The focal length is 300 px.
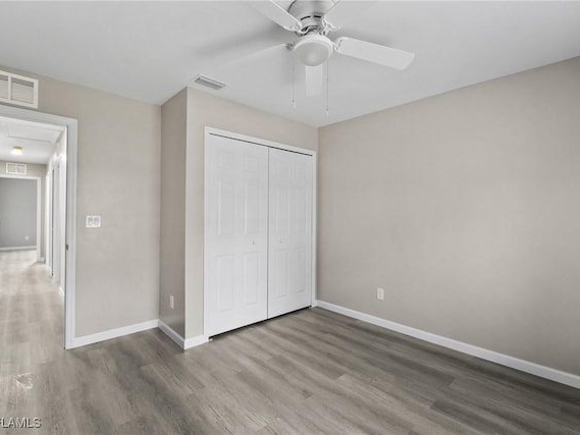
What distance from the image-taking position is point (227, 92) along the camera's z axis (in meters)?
2.98

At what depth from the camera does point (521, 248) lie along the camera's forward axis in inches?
95.9

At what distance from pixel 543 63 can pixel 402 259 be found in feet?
6.70

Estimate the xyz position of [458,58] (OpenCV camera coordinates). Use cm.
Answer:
(128, -121, 225)

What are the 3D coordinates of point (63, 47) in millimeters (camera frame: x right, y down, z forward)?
(-1638, -1233, 2207)

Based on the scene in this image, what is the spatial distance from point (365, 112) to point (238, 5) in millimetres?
2116

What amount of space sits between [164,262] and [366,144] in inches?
104

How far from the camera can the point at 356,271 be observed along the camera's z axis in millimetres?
3642

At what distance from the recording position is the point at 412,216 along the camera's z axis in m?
3.13

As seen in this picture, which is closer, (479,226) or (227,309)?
(479,226)

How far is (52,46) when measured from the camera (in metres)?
2.20

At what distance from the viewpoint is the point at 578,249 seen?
2.19m

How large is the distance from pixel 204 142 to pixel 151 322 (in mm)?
2037

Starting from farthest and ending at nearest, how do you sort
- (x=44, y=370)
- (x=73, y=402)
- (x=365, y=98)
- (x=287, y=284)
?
(x=287, y=284)
(x=365, y=98)
(x=44, y=370)
(x=73, y=402)

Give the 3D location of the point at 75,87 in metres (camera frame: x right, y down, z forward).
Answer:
(-1.99, -1.21, 2.83)

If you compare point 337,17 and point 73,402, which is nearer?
point 337,17

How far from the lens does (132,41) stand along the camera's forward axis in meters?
2.11

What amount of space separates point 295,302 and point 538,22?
11.2 ft

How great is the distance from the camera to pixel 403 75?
2541 mm

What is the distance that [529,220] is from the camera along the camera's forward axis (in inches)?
94.4

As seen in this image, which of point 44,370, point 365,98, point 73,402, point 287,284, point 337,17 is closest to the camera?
point 337,17

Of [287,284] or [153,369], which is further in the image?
[287,284]

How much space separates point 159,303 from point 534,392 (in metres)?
3.46
